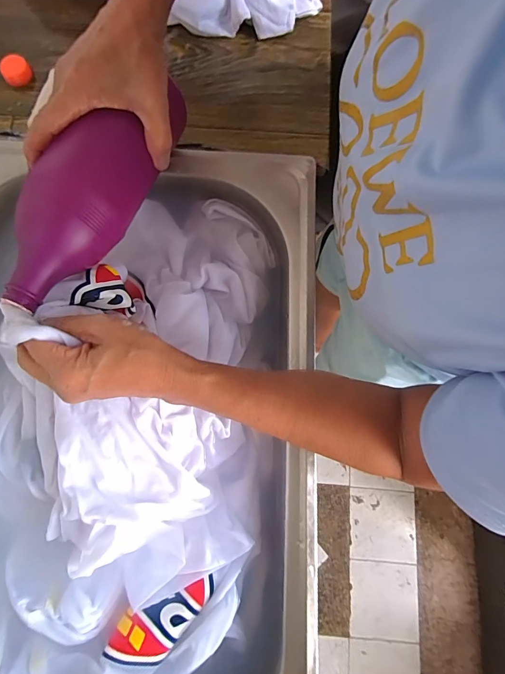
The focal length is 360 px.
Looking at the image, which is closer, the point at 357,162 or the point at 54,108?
the point at 357,162

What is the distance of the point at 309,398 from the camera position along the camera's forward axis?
0.30 metres

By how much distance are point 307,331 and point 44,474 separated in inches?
11.39

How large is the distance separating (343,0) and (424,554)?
151.4 cm

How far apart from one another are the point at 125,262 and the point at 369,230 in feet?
0.89

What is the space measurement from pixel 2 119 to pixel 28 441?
1.159 ft

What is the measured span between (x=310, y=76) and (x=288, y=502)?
0.47 metres

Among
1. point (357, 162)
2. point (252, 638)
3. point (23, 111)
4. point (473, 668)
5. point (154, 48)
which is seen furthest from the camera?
point (473, 668)

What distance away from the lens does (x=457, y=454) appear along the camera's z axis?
0.23 m

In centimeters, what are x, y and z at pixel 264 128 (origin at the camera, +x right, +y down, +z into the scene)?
(1.1, -23.8, 41.4)

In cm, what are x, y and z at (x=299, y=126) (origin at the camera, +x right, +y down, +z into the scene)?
(5.1, -24.2, 42.1)

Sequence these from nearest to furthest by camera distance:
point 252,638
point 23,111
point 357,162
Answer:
1. point 357,162
2. point 252,638
3. point 23,111

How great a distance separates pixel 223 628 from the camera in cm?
33.0

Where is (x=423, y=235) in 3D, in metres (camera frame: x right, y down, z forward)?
(0.090, -0.054, 0.203)

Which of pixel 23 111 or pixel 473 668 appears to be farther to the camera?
pixel 473 668

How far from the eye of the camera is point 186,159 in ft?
1.28

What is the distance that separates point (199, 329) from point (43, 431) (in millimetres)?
180

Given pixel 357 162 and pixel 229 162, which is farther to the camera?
pixel 229 162

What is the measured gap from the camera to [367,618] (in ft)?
3.56

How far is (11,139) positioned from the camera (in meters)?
0.37

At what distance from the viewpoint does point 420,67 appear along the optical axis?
0.19 m

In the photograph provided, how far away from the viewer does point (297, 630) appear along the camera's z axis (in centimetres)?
32.3

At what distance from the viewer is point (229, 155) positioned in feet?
1.31
